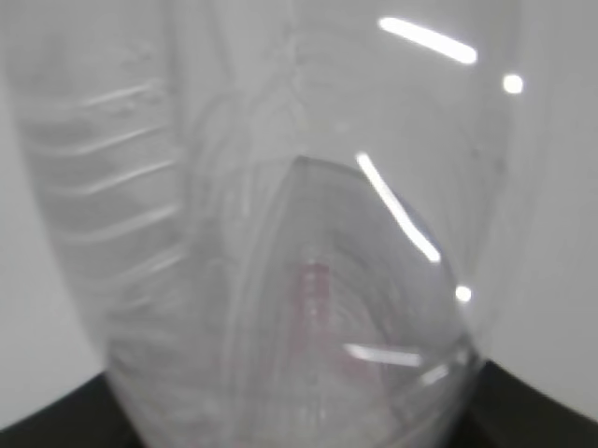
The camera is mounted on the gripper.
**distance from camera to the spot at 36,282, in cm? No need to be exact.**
34 centimetres.

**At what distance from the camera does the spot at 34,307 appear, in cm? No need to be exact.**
Close to 34 centimetres.

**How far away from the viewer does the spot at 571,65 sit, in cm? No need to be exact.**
Looks like 31 centimetres.

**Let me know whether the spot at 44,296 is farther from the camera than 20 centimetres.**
Yes.

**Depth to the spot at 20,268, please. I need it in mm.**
It's 327 millimetres away.

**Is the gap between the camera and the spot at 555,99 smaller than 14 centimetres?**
No.

